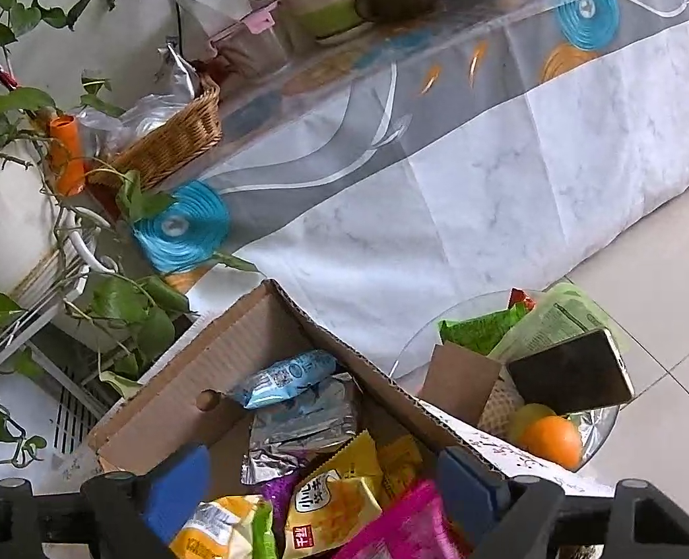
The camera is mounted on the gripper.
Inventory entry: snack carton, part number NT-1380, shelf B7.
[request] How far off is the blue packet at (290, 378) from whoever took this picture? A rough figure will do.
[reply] 13 inches
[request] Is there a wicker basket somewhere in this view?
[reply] Yes, a brown wicker basket is in view.
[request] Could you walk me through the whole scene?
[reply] An open cardboard box holding colourful snack packets sits in front of a table covered with a grey and white patterned cloth. To the right, a clear dish holds an orange, a phone-like object and some packaging, while leafy vines hang on the left. Dark gripper parts with blue pads show along the bottom edge.
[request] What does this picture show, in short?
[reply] It shows a cardboard box of packaged snacks beside a cloth-covered table, with a dish of assorted items and a trailing plant nearby.
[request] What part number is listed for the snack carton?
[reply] Part number NT-1380
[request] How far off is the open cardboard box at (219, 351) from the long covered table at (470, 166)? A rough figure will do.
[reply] 15 inches
